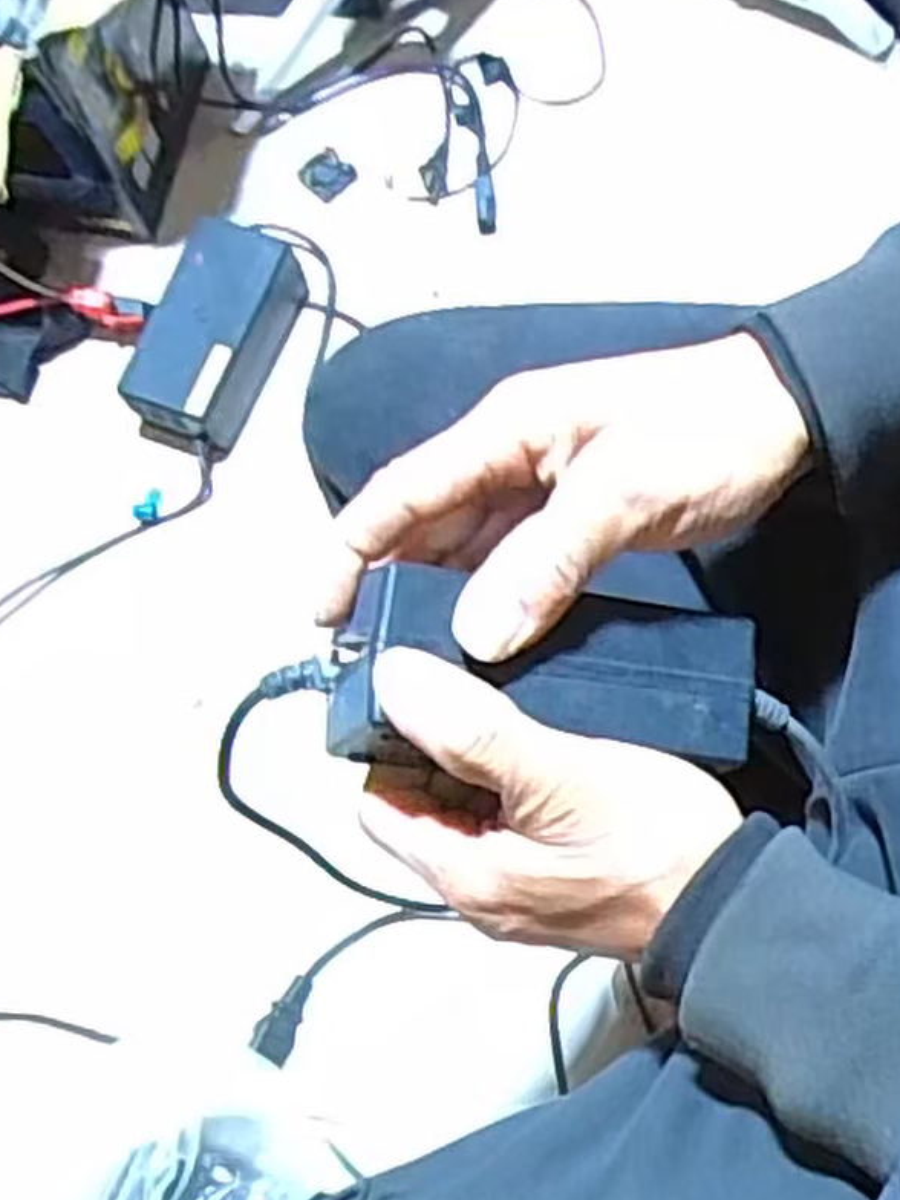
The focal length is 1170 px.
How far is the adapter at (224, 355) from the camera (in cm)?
92.6
